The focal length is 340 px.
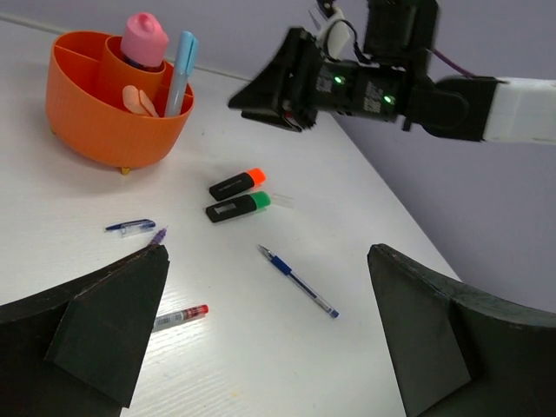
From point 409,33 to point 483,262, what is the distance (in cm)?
59.5

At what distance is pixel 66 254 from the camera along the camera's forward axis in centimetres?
30.6

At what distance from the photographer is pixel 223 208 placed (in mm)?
437

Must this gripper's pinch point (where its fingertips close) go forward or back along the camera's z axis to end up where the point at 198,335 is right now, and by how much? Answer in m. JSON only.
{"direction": "forward", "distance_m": 0.177}

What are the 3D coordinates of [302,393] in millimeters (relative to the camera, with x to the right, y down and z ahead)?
(23, 185, 347)

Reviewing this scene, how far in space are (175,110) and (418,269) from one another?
13.94 inches

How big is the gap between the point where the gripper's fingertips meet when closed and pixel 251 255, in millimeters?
286

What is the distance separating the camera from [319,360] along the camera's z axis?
385mm

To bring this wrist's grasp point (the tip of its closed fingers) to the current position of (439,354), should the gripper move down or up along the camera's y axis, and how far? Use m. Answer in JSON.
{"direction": "down", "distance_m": 0.020}

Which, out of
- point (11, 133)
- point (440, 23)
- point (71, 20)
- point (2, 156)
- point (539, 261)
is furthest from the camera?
point (440, 23)

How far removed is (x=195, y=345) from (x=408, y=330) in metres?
0.259

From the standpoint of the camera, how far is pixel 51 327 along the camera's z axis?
76 millimetres

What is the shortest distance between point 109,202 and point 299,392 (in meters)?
0.282

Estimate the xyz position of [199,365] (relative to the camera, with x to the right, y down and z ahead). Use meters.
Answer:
(-0.074, 0.139, 0.309)

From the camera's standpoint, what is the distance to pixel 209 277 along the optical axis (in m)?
0.376

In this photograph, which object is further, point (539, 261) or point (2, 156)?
point (539, 261)

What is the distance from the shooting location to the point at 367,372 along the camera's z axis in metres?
0.413

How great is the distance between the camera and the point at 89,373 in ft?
0.298

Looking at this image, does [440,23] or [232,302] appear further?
[440,23]

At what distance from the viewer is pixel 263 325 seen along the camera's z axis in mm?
375

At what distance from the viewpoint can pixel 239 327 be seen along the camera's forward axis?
357 mm

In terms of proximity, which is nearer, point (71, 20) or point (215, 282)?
point (215, 282)

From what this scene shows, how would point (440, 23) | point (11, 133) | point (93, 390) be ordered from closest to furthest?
point (93, 390)
point (11, 133)
point (440, 23)

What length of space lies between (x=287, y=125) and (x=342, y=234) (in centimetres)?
22.3

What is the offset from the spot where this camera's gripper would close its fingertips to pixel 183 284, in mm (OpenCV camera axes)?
(-95, 58, 203)

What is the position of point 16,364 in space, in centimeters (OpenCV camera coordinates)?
(-5.2, 3.0, 6.7)

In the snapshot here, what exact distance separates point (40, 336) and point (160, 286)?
7.0 centimetres
